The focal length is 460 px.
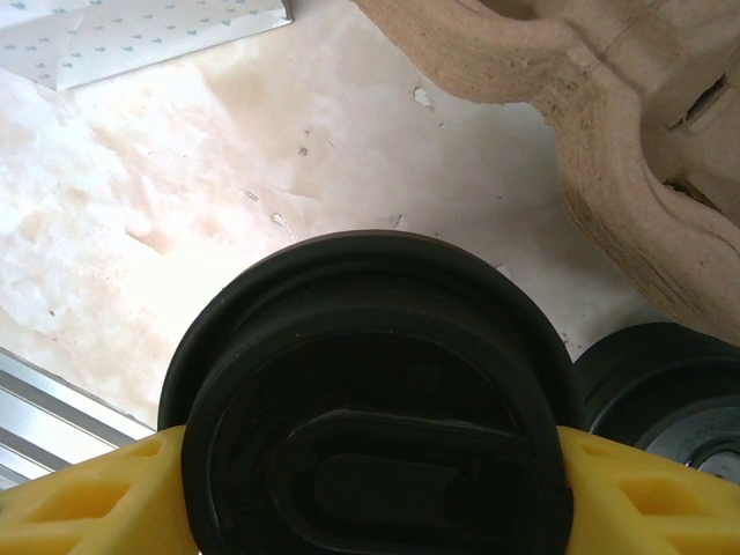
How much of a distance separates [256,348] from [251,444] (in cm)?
1.9

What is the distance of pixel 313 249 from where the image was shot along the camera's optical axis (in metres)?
0.085

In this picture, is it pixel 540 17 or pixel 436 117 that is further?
pixel 436 117

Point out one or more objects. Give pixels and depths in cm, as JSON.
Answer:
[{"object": "takeout coffee", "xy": [370, 383], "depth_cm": 7.9}]

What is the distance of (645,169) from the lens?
10.7 centimetres

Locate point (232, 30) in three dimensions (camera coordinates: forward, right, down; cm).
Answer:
(19.3, -5.9, -10.8)

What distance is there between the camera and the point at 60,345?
22.3 centimetres

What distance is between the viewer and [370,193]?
0.198m

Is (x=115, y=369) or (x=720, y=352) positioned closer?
(x=720, y=352)

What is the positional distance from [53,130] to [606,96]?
228mm

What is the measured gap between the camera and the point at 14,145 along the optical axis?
21.1 cm

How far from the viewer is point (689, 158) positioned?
14.2 centimetres

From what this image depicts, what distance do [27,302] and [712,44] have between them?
0.282m

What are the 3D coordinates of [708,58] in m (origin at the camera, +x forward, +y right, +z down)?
(0.109, 0.082, -0.054)

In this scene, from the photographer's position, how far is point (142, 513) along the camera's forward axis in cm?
6.7

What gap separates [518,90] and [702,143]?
0.063 meters

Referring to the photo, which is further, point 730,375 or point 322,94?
point 322,94

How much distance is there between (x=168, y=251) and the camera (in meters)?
0.211
